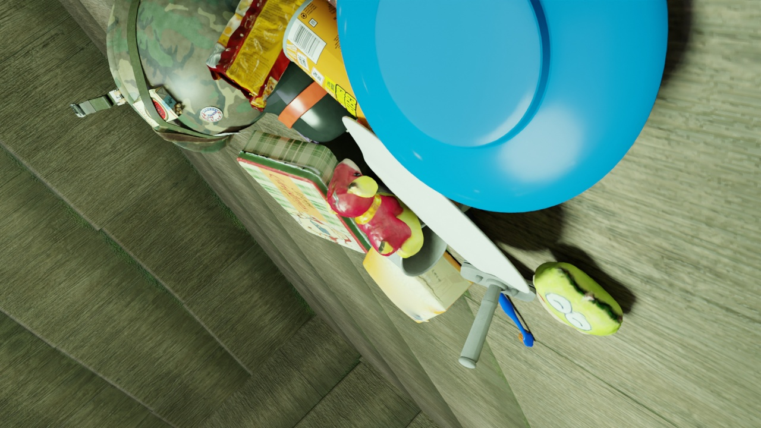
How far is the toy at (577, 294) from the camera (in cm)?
53.5
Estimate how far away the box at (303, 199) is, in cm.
68.5
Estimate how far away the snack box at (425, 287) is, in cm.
85.1
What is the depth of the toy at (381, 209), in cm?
60.7
